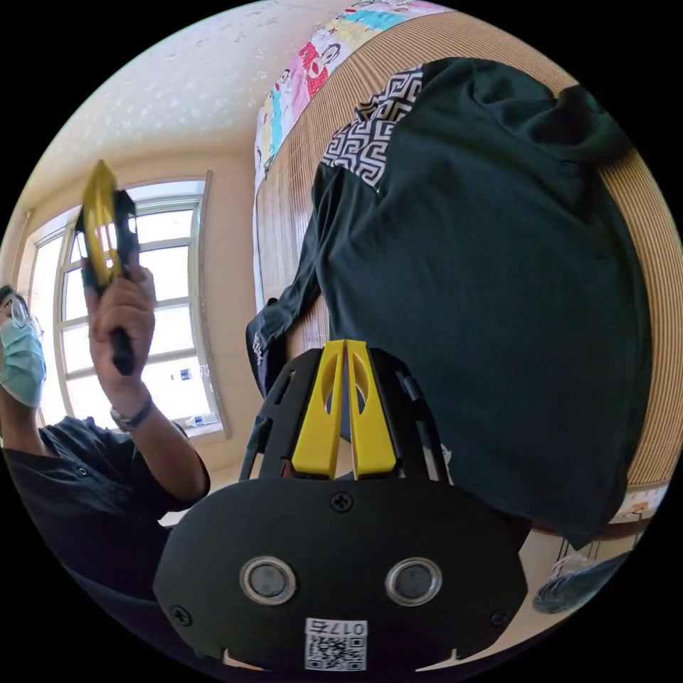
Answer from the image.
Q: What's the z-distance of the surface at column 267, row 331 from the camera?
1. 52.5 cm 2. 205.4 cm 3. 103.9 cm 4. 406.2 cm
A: 1
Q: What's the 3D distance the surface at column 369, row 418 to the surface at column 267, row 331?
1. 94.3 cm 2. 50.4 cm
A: 2
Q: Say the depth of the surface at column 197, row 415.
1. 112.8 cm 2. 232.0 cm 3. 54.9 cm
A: 1
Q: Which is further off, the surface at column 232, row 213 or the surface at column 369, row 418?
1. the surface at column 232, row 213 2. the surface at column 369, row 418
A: 1
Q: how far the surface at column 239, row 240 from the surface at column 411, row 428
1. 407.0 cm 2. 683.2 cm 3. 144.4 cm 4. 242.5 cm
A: 3
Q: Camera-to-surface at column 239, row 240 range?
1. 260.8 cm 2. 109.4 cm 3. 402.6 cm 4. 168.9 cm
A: 2
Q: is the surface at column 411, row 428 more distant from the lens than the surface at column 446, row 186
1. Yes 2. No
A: 2
